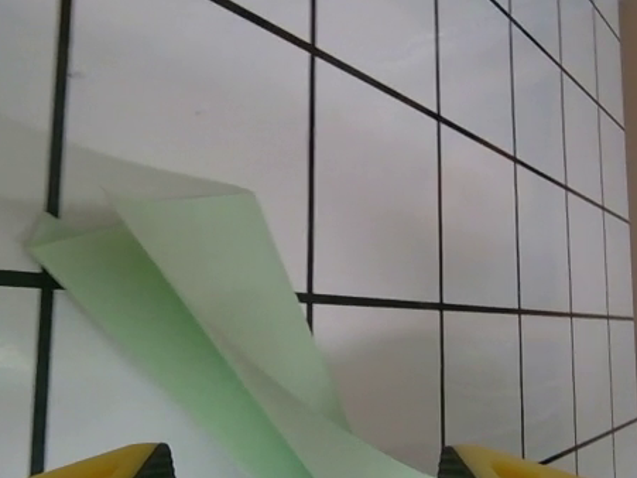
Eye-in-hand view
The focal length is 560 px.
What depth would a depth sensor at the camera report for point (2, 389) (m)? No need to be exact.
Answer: 0.13 meters.
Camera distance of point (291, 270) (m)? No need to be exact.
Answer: 0.21 meters.
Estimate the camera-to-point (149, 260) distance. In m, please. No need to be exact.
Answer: 0.16 meters.
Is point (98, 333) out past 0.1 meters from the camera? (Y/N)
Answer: Y.
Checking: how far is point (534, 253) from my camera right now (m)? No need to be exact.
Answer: 0.39 meters.
